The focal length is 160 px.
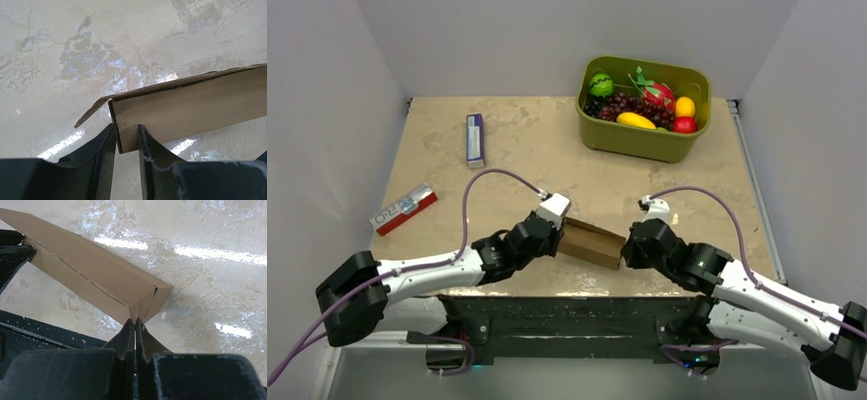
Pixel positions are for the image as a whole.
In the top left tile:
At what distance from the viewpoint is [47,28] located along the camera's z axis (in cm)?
26.5

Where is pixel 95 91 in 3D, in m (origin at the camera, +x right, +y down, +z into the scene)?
(-0.062, -0.015, 0.248)

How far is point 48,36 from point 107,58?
0.104 meters

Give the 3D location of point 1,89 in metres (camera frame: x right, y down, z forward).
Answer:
(-0.202, -0.019, 0.241)

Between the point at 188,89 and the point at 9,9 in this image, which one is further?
the point at 9,9

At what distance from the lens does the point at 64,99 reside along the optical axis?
243 millimetres

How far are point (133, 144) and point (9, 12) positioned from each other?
30.2cm

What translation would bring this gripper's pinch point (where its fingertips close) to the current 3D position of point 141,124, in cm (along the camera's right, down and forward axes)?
(1.3, -0.3, 0.1)

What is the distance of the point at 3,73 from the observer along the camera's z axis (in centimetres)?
24.6

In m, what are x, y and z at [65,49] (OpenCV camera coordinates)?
(-0.114, -0.084, 0.259)

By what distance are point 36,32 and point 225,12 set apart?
33.0 cm

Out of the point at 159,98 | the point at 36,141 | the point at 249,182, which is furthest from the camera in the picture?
the point at 36,141

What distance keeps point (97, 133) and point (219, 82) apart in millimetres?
172

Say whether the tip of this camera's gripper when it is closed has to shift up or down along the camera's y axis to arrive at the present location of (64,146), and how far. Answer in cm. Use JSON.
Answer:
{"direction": "down", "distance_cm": 4.0}

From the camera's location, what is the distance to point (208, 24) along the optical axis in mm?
284

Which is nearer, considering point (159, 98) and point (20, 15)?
point (159, 98)

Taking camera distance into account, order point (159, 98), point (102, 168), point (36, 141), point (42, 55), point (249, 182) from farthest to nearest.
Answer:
1. point (42, 55)
2. point (36, 141)
3. point (159, 98)
4. point (102, 168)
5. point (249, 182)

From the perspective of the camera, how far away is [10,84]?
0.243 metres

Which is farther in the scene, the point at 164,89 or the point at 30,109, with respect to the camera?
the point at 30,109

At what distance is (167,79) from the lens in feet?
0.849

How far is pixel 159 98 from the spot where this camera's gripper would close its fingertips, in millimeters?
41

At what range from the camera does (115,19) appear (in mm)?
275

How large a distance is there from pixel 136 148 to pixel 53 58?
7.92 inches

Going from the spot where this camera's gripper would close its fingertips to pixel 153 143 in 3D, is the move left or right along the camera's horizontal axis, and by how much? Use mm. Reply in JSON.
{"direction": "right", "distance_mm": 19}

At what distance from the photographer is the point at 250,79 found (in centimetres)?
16.3

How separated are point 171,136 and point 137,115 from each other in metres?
0.038

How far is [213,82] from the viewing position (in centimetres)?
16.1
